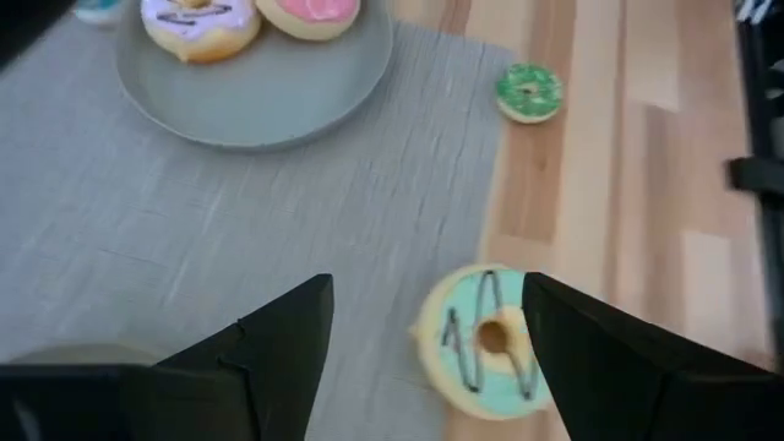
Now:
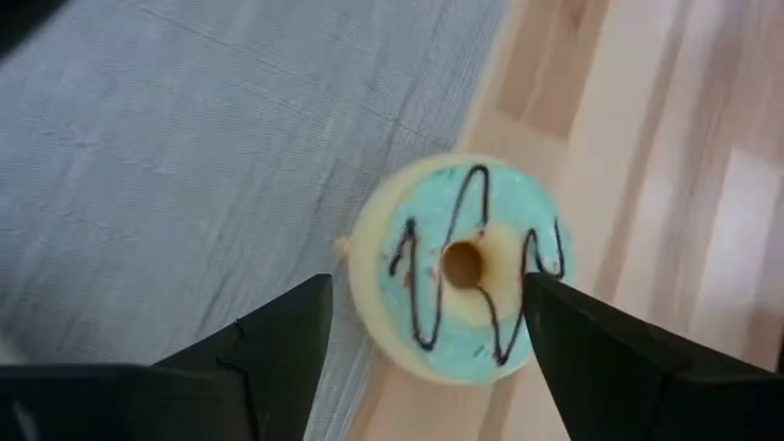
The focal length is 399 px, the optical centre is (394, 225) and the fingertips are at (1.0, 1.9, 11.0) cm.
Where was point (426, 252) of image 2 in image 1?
[464, 328]
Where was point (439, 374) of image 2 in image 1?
[486, 409]
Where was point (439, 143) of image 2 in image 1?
[465, 259]
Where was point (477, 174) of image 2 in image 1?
[488, 276]
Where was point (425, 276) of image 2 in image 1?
[466, 344]
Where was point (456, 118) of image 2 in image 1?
[473, 241]
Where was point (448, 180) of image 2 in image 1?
[471, 282]
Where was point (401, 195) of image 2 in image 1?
[444, 294]
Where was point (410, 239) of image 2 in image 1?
[453, 321]
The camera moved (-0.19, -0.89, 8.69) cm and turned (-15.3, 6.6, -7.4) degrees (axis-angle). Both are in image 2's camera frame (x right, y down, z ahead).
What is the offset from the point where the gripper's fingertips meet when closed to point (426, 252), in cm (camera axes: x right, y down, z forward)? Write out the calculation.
Match in image 1: (464, 328)
Lens distortion: small
Without the rotation = (464, 328) rotated by (15.3, -6.6, 7.4) degrees = (409, 224)
Disparity in y = 224 − 252 = -28 px
Pixels from centre = 224 − 225 = -1 px
Depth = (focal length × move down − pixels from centre × move ahead) ÷ disparity = (399 × (-0.89) − (-1) × 8.69) ÷ (-28) = (-355.11 − (-8.69)) ÷ (-28) = -346.42 ÷ (-28) = 12.4 cm
Right of the camera = (x − centre x) × depth ÷ focal length = (426 − 394) × 12.4 ÷ 399 = 1.0 cm
Down from the camera = (y − centre y) × depth ÷ focal length = (252 − 225) × 12.4 ÷ 399 = 0.8 cm
Offset = (right, down, depth) − fingertips = (1.0, 0.8, 12.4) − (1.0, 1.9, 11.0) = (0.0, -1.1, 1.4) cm
Between the fingers? no
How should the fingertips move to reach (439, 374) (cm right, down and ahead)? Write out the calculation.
Match in image 1: (486, 409)
Lens distortion: small
Without the rotation = (486, 409) rotated by (15.3, -6.6, 7.4) degrees = (418, 296)
Disparity in y = 296 − 374 = -78 px
Pixels from centre = 296 − 225 = 71 px
Depth = (focal length × move down − pixels from centre × move ahead) ÷ disparity = (399 × (-0.89) − 71 × 8.69) ÷ (-78) = (-355.11 − 616.99) ÷ (-78) = -972.1 ÷ (-78) = 12.5 cm
Right of the camera = (x − centre x) × depth ÷ focal length = (439 − 394) × 12.5 ÷ 399 = 1.4 cm
Down from the camera = (y − centre y) × depth ÷ focal length = (374 − 225) × 12.5 ÷ 399 = 4.7 cm
Offset = (right, down, depth) − fingertips = (1.4, 4.7, 12.5) − (1.0, 1.9, 11.0) = (0.4, 2.8, 1.5) cm
Between the fingers? no
